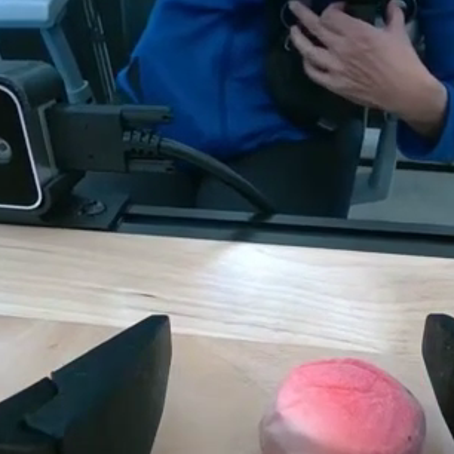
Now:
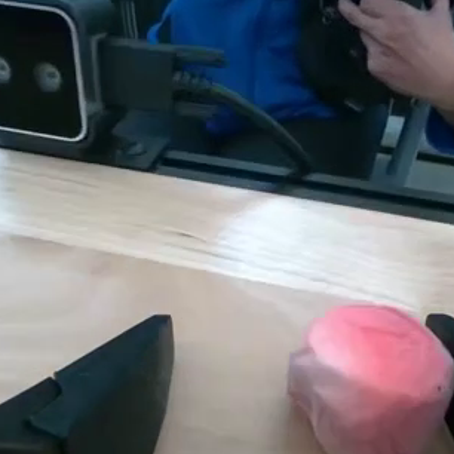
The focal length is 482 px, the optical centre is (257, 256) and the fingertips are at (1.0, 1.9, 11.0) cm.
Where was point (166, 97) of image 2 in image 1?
[119, 157]
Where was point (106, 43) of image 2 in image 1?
[53, 111]
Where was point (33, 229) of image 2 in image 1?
out of view
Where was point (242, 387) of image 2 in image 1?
out of view
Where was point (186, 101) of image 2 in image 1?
[138, 159]
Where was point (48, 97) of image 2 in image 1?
[0, 168]
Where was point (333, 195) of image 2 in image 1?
[295, 236]
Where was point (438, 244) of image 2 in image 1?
[401, 278]
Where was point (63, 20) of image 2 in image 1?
[6, 94]
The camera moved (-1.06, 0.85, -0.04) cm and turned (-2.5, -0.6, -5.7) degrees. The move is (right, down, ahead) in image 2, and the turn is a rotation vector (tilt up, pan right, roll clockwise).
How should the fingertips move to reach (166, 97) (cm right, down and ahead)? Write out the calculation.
Match in image 1: (119, 157)
Lens distortion: small
With the camera's turn undone = (119, 157) rotated by (2.5, 0.6, 5.7) degrees = (135, 122)
Parallax in x = 135 - 166 = -31 px
Pixels from centre = 135 - 257 = -122 px
Depth = (focal length × move right - pixels from centre × move ahead) / parallax = (482 × (-1.06) - (-122) × (-0.04)) / (-31) = (-510.92 - 4.88) / (-31) = -515.8 / (-31) = 16.6 cm
Right of the camera = (x - centre x) × depth / focal length = (166 - 257) × 16.6 / 482 = -3.1 cm
Down from the camera = (y - centre y) × depth / focal length = (97 - 256) × 16.6 / 482 = -5.5 cm
Offset = (right, down, depth) - fingertips = (-3.1, -5.5, 16.6) - (1.0, 1.9, 11.0) = (-4.1, -7.4, 5.6) cm
Between the fingers? no
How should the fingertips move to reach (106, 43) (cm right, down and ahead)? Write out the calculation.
Match in image 1: (53, 111)
Lens distortion: small
With the camera's turn undone = (53, 111) rotated by (2.5, 0.6, 5.7) degrees = (72, 69)
Parallax in x = 72 - 106 = -34 px
Pixels from centre = 72 - 257 = -185 px
Depth = (focal length × move right - pixels from centre × move ahead) / parallax = (482 × (-1.06) - (-185) × (-0.04)) / (-34) = (-510.92 - 7.4) / (-34) = -518.32 / (-34) = 15.2 cm
Right of the camera = (x - centre x) × depth / focal length = (106 - 257) × 15.2 / 482 = -4.8 cm
Down from the camera = (y - centre y) × depth / focal length = (43 - 256) × 15.2 / 482 = -6.7 cm
Offset = (right, down, depth) - fingertips = (-4.8, -6.7, 15.2) - (1.0, 1.9, 11.0) = (-5.8, -8.6, 4.2) cm
Between the fingers? no
